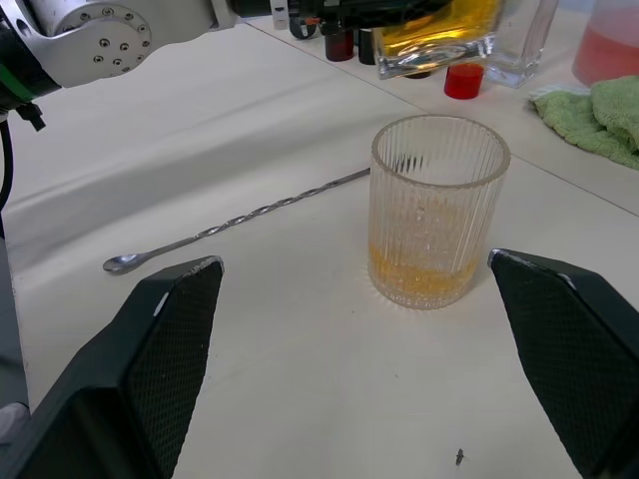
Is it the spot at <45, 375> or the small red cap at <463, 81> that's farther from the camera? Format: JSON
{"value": "small red cap at <463, 81>"}
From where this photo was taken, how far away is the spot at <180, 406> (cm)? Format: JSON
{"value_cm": 7.3}
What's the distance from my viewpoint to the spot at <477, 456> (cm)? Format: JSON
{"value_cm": 17.9}
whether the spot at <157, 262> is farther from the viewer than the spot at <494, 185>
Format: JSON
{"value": true}
